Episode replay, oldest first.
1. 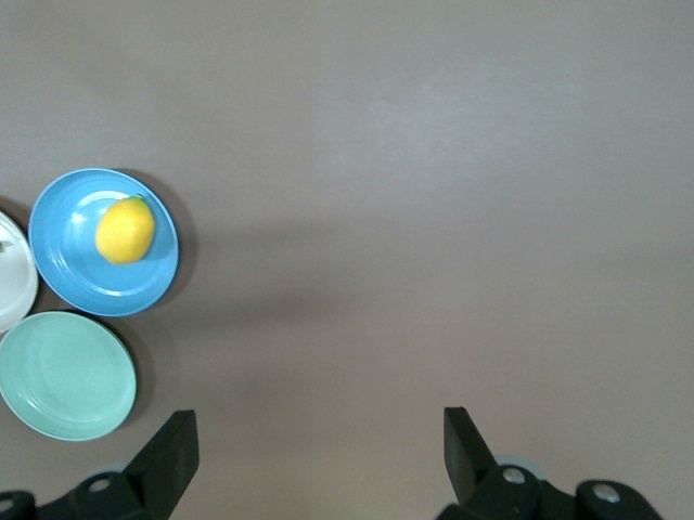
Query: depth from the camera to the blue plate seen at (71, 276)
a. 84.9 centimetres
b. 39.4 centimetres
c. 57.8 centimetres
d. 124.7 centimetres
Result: c.
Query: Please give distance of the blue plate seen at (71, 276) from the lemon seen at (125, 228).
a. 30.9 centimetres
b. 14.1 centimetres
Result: b.
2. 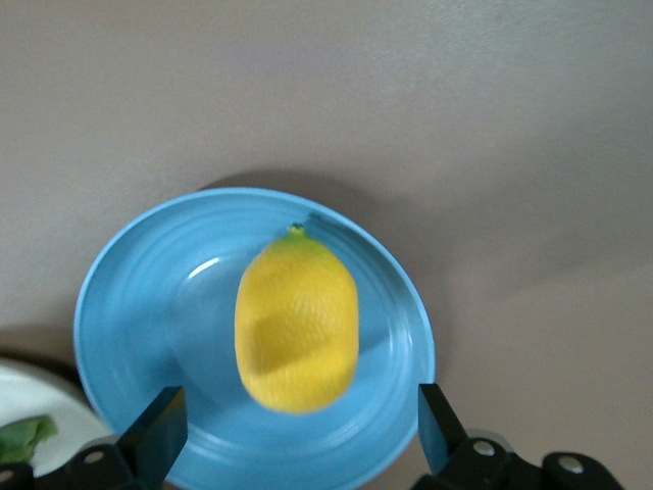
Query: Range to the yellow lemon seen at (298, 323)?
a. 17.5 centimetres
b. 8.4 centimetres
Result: a.
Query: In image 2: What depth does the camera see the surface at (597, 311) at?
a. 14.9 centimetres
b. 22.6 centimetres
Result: b.
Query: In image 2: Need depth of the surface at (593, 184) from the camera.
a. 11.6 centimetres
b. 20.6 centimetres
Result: b.
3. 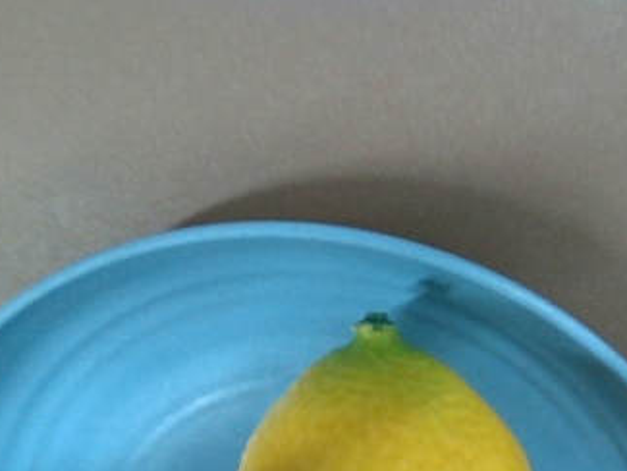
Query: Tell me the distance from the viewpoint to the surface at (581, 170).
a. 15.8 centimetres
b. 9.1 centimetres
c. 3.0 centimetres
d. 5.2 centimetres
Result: a.
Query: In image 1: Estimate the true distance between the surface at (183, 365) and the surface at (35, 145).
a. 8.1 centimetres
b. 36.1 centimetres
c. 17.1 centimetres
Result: b.
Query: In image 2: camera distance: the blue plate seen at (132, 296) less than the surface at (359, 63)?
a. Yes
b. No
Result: b.
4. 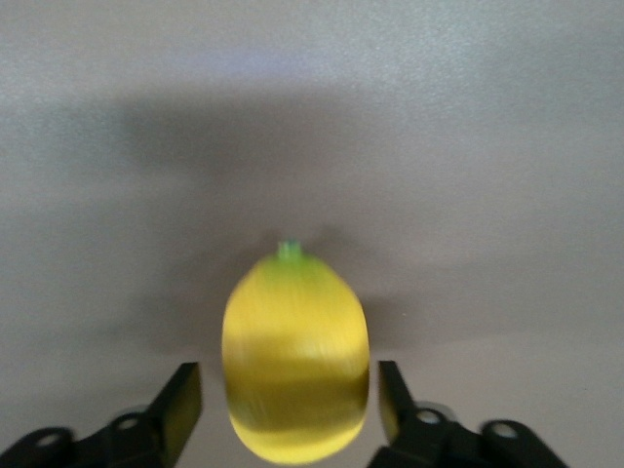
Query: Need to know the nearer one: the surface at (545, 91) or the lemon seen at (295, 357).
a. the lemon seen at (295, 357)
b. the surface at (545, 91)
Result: a.
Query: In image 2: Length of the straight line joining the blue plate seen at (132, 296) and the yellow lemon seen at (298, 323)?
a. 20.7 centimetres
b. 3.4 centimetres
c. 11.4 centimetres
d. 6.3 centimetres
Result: c.
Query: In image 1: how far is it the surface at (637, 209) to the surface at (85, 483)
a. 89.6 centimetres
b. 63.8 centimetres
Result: b.
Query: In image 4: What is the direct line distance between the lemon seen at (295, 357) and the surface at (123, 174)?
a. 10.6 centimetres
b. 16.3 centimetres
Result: a.
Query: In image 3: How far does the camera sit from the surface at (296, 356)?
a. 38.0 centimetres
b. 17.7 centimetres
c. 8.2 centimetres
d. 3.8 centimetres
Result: b.
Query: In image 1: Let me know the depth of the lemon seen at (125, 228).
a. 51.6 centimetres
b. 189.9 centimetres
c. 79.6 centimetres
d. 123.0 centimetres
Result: a.
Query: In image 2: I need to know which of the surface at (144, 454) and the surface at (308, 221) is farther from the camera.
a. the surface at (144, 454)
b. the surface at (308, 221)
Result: b.
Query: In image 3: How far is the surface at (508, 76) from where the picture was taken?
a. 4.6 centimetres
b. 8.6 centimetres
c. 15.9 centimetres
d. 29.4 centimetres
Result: c.
